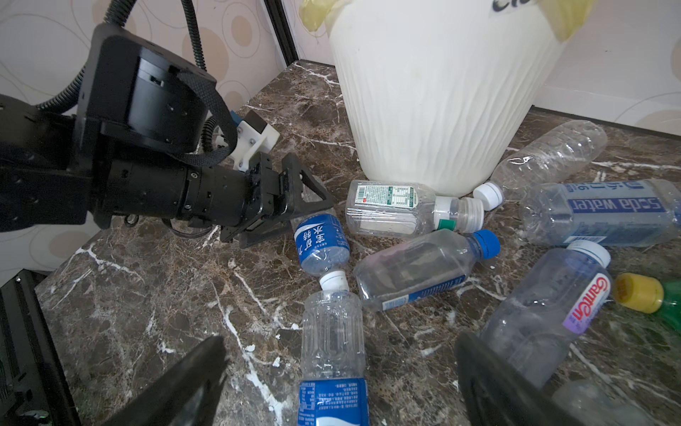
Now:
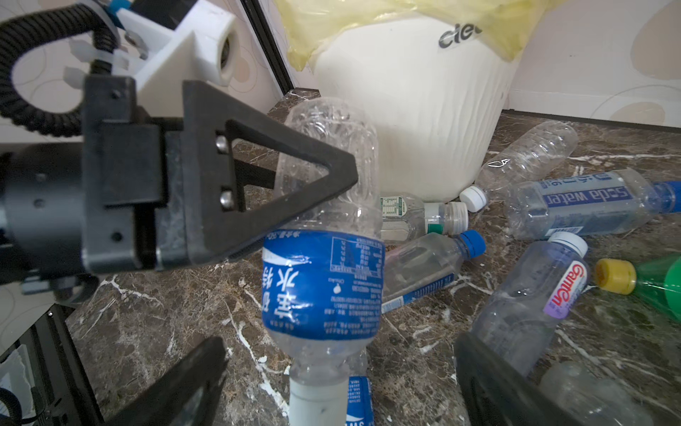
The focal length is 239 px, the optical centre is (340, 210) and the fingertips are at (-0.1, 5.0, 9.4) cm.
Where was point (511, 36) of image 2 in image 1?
[578, 4]
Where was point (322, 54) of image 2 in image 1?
[345, 8]
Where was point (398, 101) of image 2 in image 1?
[429, 75]
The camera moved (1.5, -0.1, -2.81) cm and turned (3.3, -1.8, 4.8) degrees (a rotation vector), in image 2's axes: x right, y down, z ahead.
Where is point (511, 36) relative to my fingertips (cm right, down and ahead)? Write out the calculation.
Same point in image 1: (578, 4)
Lens distortion: small
With the camera's turn undone = (578, 4) rotated by (-3.3, 1.8, -4.8) degrees = (564, 2)
Shift in x = 564 − 511 = 53 px
Pixels from centre = 564 − 340 = 224 px
Depth = (focal length × move right − pixels from centre × move ahead) ÷ shift = (239 × 1.5 − 224 × (-2.81)) ÷ 53 = (358.5 − (-629.44)) ÷ 53 = 987.94 ÷ 53 = 18.6 cm
Right of the camera ≈ 13.4 cm
Down from the camera ≈ -12.8 cm
Offset = (right, down, depth) − fingertips = (13.4, -12.8, 18.6) − (-0.1, 5.0, 9.4) = (13.5, -17.8, 9.2) cm
Between the fingers? no
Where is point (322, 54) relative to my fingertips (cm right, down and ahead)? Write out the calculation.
Same point in image 1: (345, 8)
Lens distortion: small
With the camera's turn undone = (345, 8) rotated by (-3.3, 1.8, -4.8) degrees = (337, 30)
Shift in y = 30 − 54 = -24 px
Pixels from centre = 30 − 210 = -180 px
Depth = (focal length × move down − pixels from centre × move ahead) ÷ shift = (239 × (-0.1) − (-180) × (-2.81)) ÷ (-24) = (-23.9 − 505.8) ÷ (-24) = -529.7 ÷ (-24) = 22.1 cm
Right of the camera ≈ -1.7 cm
Down from the camera ≈ -13.6 cm
Offset = (right, down, depth) − fingertips = (-1.7, -13.6, 22.1) − (-0.1, 5.0, 9.4) = (-1.6, -18.6, 12.7) cm
Between the fingers? no
